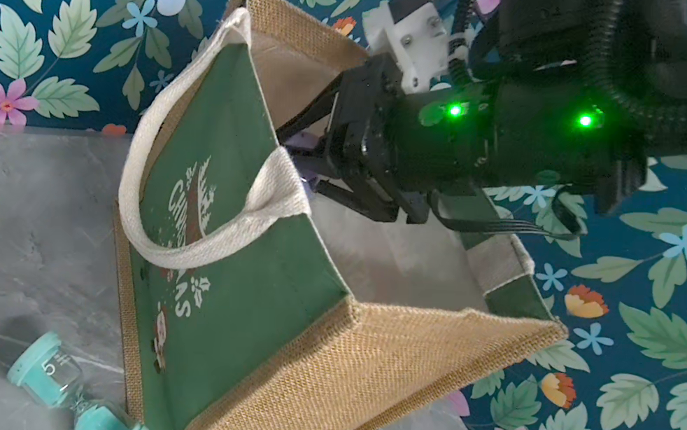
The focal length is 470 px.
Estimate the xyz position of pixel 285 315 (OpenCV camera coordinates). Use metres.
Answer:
(-0.030, 0.047, 0.234)

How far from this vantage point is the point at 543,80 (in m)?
0.258

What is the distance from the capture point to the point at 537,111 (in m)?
0.257

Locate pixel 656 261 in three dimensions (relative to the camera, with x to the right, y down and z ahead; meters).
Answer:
(0.310, 0.051, 0.602)

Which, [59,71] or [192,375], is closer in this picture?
[192,375]

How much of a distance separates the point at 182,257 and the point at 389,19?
207mm

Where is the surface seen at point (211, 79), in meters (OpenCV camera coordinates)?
(-0.086, -0.082, 0.300)

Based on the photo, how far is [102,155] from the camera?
460 millimetres

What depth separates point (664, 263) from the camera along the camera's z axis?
0.599 metres

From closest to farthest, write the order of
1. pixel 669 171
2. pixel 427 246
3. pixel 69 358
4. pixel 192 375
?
pixel 192 375 → pixel 69 358 → pixel 427 246 → pixel 669 171

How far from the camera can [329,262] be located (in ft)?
0.692

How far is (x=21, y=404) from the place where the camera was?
27.6 centimetres

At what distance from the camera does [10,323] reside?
0.988ft

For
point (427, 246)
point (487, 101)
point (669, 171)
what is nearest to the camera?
point (487, 101)

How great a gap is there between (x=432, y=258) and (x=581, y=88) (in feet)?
0.555

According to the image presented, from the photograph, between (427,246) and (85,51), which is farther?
(85,51)

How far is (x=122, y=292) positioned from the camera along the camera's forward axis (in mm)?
384

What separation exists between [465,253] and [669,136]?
0.171 m

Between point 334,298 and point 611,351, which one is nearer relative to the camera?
point 334,298

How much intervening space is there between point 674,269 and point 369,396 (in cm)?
41.6

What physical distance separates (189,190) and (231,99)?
0.071m

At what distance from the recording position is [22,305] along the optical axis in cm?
31.5

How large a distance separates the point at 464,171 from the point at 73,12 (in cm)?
35.0
